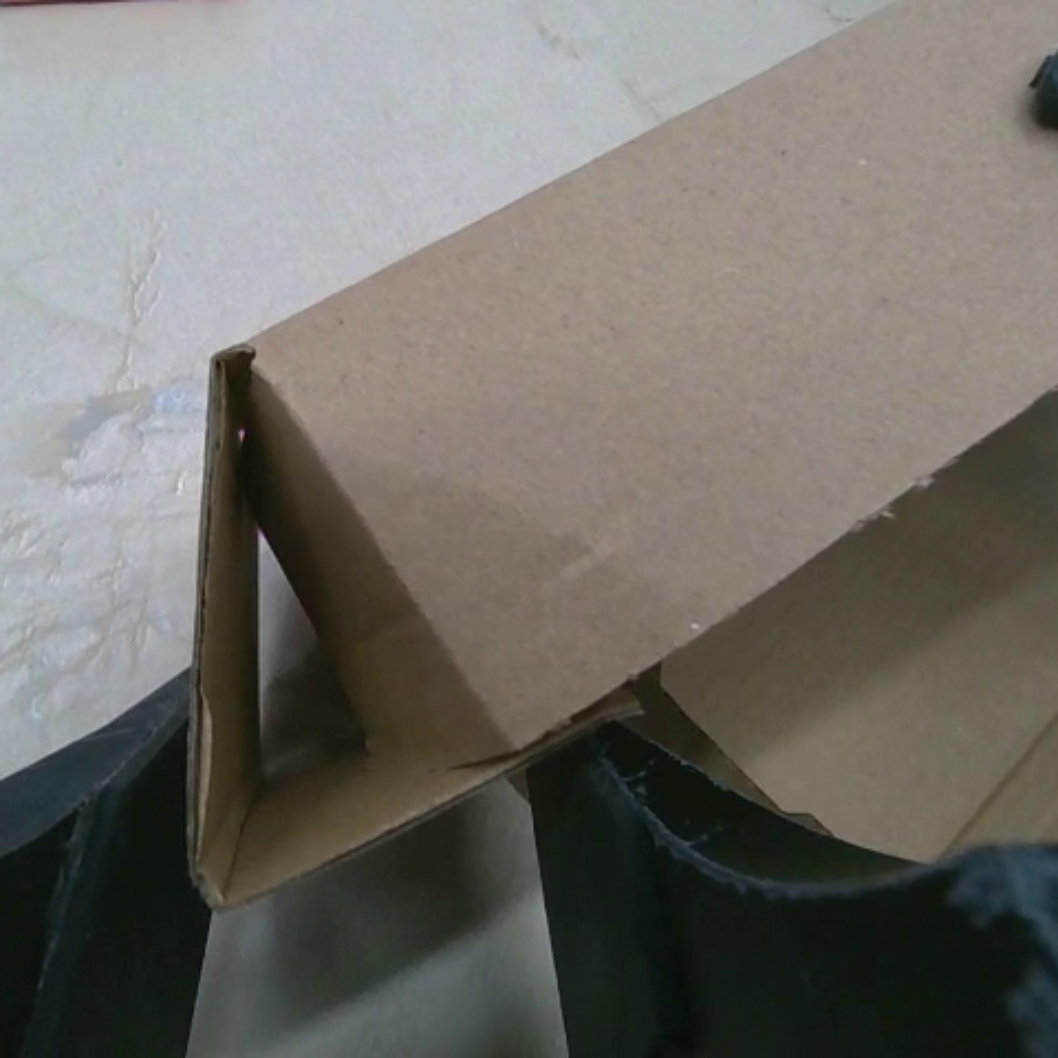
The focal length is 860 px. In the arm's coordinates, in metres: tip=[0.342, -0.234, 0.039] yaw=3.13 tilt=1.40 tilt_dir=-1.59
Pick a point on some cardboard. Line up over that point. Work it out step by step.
Cardboard: pixel (521, 461)
Where the gripper would land: (383, 677)
Error right in the picture ≈ 0.013 m
Error up in the picture ≈ -0.007 m (as if seen from straight overhead; perspective puts the point's pixel above the landing spot)
Picture right, in the arm's axes = (cos(yaw), sin(yaw)) = (cos(3.13), sin(3.13)) = (-1.000, 0.012)
Picture up, in the arm's axes = (-sin(yaw), cos(yaw)) = (-0.012, -1.000)
Move = error right × picture right + error up × picture up = 0.013 × (-1.000, 0.012) + (-0.007) × (-0.012, -1.000) = (-0.013, 0.007) m
Target = tip + move = (0.342, -0.234) + (-0.013, 0.007) = (0.329, -0.227) m
Length of the move = √((-0.013)² + 0.007²) = 0.015 m
Lined up to begin with (within 0.02 m)? 0.015 < 0.02, so yes
